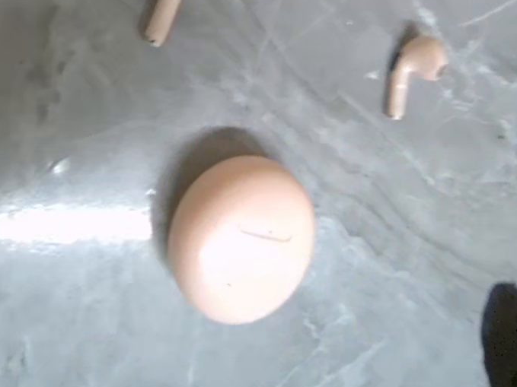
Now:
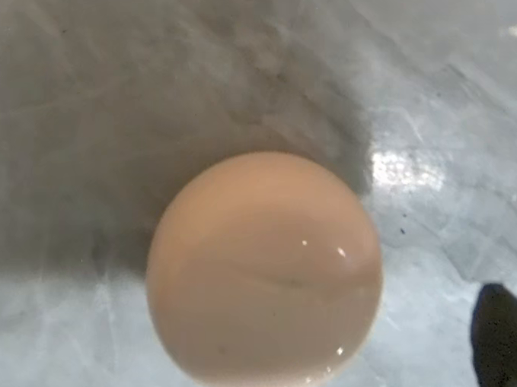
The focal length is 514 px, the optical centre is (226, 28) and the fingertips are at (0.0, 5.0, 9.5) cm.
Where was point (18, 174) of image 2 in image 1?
[75, 186]
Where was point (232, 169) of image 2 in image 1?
[225, 167]
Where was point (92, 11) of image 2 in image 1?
[133, 68]
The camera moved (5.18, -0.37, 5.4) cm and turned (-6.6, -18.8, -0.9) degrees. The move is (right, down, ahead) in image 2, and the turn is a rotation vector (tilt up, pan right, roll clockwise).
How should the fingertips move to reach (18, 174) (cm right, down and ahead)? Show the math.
Same point in image 1: (75, 186)
Lens distortion: small
With the camera's turn undone = (75, 186) rotated by (6.6, 18.8, 0.9) degrees = (248, 117)
Shift in x = 248 - 18 = 230 px
Pixels from centre = 248 - 226 = 22 px
Depth = (focal length · move right - pixels from centre · move ahead) / shift = (514 · 5.18 - 22 · 5.4) / 230 = (2662.52 - 118.8) / 230 = 2543.72 / 230 = 11.1 cm
Right of the camera ≈ -4.4 cm
Down from the camera ≈ 2.9 cm
Offset = (right, down, depth) - fingertips = (-4.4, 2.9, 11.1) - (0.0, 5.0, 9.5) = (-4.4, -2.1, 1.6) cm
Between the fingers? no
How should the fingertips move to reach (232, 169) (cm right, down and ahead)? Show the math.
Same point in image 1: (225, 167)
Lens distortion: small
With the camera's turn undone = (225, 167) rotated by (6.6, 18.8, 0.9) degrees = (396, 112)
Shift in x = 396 - 232 = 164 px
Pixels from centre = 396 - 226 = 170 px
Depth = (focal length · move right - pixels from centre · move ahead) / shift = (514 · 5.18 - 170 · 5.4) / 164 = (2662.52 - 918) / 164 = 1744.52 / 164 = 10.6 cm
Right of the camera ≈ 0.1 cm
Down from the camera ≈ 2.7 cm
Offset = (right, down, depth) - fingertips = (0.1, 2.7, 10.6) - (0.0, 5.0, 9.5) = (0.1, -2.3, 1.1) cm
Between the fingers? no
